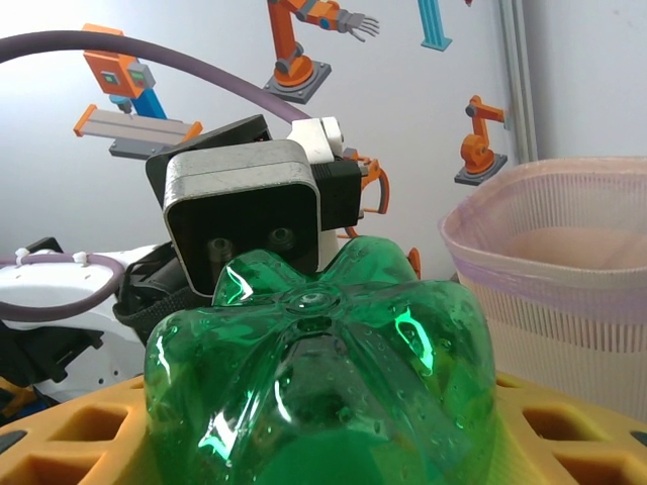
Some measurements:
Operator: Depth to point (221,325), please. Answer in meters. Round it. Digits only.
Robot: 0.07
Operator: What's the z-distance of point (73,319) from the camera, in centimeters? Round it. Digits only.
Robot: 32
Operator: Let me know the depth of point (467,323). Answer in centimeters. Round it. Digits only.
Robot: 6
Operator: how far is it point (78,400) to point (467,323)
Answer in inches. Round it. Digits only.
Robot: 3
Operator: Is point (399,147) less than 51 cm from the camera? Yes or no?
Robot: no
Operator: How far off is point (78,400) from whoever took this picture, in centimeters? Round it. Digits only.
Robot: 7
